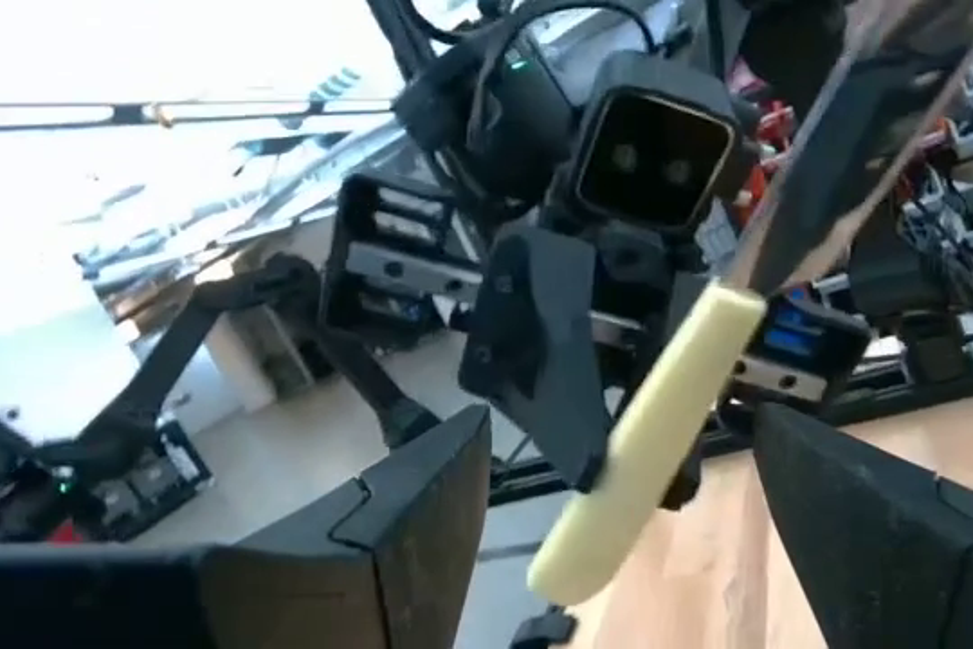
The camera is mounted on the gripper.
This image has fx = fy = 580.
L/R offset to the shiny blade at column 916, row 44 from the tips?
[1] 4.0 cm to the left
[2] 4.0 cm to the right
2
By how much should the gripper move forward to bring its tips level with the pale yellow knife handle at column 588, row 543?
1.3 cm.
Per the end effector's camera, does it need to go up or down to point at the pale yellow knife handle at column 588, row 543?
[1] up
[2] down
2
In the gripper frame, where vertically is the shiny blade at column 916, row 44 compared with the gripper's line of pointing?
[1] 6.5 cm up
[2] 6.5 cm down
1
Give me the side offset to the pale yellow knife handle at column 588, row 543, measured from the fingertips.
0.5 cm to the left.
